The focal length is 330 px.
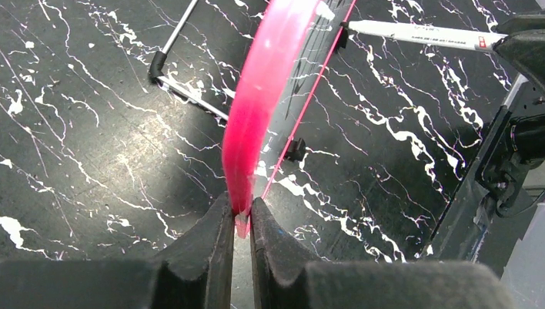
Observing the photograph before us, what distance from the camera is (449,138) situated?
45.2cm

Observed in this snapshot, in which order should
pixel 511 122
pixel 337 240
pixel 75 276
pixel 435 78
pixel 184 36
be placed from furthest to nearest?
pixel 511 122, pixel 435 78, pixel 337 240, pixel 184 36, pixel 75 276

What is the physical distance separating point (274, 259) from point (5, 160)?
0.900 feet

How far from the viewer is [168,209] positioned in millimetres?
294

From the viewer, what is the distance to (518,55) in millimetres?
201

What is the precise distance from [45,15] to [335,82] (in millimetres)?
296

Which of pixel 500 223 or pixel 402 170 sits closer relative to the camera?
pixel 402 170

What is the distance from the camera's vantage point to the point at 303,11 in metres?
0.072

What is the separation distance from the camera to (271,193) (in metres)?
0.338

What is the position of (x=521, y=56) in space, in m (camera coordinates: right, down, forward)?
(0.141, -0.056, 0.200)

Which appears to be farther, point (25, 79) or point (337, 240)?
point (337, 240)

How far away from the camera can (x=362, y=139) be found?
1.293 feet

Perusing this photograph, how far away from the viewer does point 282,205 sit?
0.341 m

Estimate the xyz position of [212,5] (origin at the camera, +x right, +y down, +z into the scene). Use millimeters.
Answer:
(-63, -154, 342)

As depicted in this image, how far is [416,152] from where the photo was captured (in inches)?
16.74

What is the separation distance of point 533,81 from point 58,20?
0.359m

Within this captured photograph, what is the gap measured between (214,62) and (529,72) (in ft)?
0.817

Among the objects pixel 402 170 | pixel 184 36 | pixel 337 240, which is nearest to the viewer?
pixel 184 36

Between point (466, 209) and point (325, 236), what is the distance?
21.5cm

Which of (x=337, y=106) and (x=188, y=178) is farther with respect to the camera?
(x=337, y=106)

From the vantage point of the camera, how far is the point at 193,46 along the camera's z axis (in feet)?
1.072

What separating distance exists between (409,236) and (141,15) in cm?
37.8

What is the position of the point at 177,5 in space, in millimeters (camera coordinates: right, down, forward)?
(-95, -148, 326)
